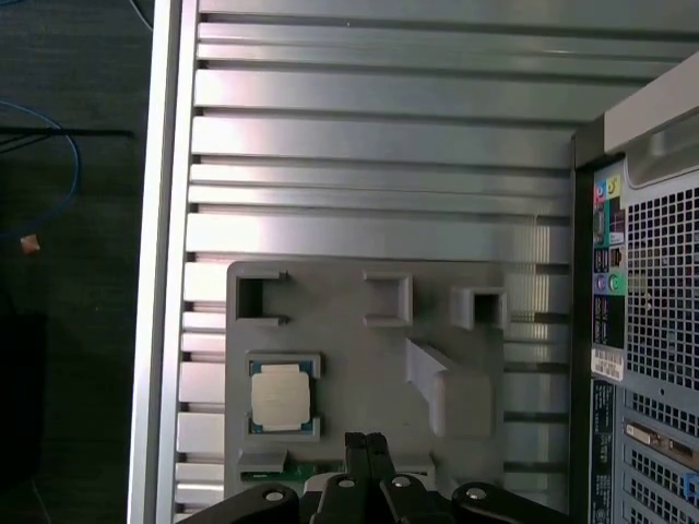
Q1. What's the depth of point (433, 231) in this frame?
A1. It's roughly 34.7 cm from the lens.

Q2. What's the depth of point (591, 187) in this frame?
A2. It's roughly 33.3 cm from the lens.

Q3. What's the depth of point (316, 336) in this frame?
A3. It's roughly 33.7 cm from the lens.

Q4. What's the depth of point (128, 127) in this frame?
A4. It's roughly 121.2 cm from the lens.

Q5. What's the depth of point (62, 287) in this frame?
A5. It's roughly 119.1 cm from the lens.

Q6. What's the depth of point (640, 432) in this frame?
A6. It's roughly 29.0 cm from the lens.

